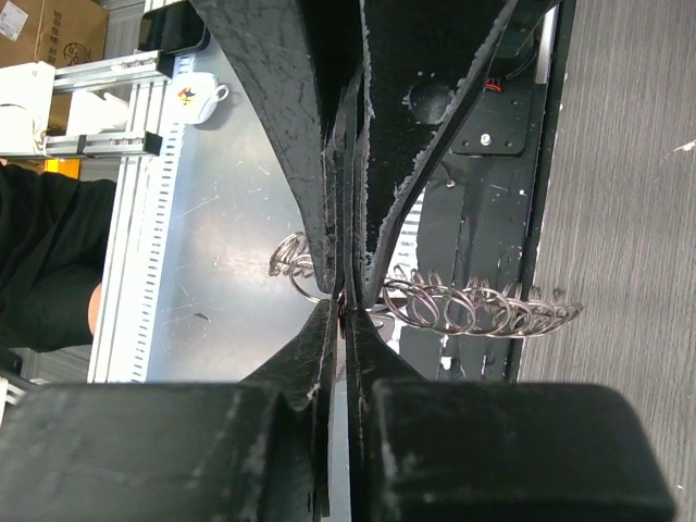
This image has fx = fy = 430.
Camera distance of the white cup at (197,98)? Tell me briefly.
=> The range from the camera to the white cup at (197,98) is 21.5 in.
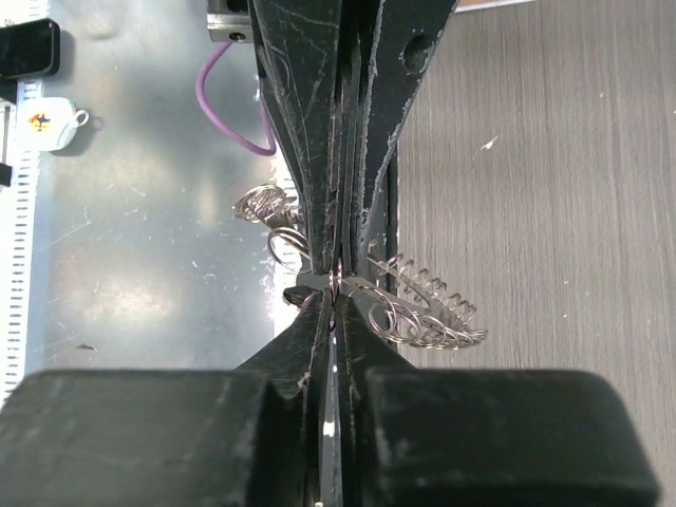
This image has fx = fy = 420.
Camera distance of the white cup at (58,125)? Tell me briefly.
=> The range from the camera to the white cup at (58,125) is 20.1 in.
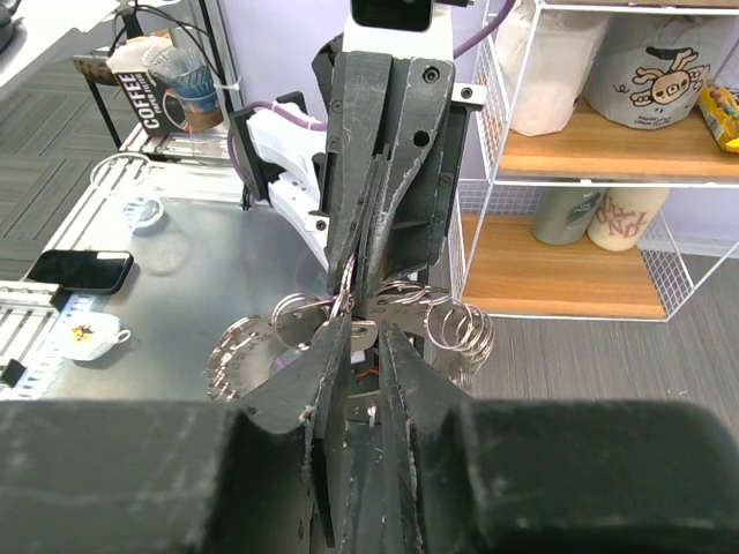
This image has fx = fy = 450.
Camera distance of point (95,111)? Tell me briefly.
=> The range from the camera to point (95,111) is 87.1 in.
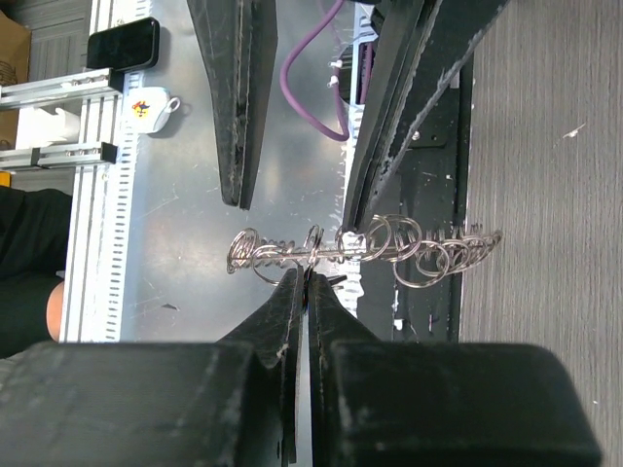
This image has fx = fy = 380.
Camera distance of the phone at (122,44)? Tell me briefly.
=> The range from the camera to the phone at (122,44) is 23.0 in.
